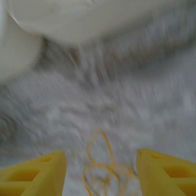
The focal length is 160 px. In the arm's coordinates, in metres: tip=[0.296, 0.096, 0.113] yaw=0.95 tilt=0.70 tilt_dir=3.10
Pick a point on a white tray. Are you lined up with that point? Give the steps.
White tray: at (103, 17)
Where the gripper would land, going straight down: (137, 137)
Offset right in the image ≈ -0.016 m
Offset up in the image ≈ 0.118 m
Image right, in the arm's axes = (cos(yaw), sin(yaw)) = (cos(0.95), sin(0.95)) = (0.582, 0.813)
Image up, in the arm's axes = (-sin(yaw), cos(yaw)) = (-0.813, 0.582)
Move = offset right × image right + offset up × image up = -0.016 × (0.582, 0.813) + 0.118 × (-0.813, 0.582) = (-0.105, 0.056) m
New position = tip + move = (0.296, 0.096) + (-0.105, 0.056) = (0.191, 0.152) m
Distance to move = √((-0.105)² + 0.056²) = 0.119 m
Lined up (within 0.02 m)? 0.119 ≥ 0.02, so no
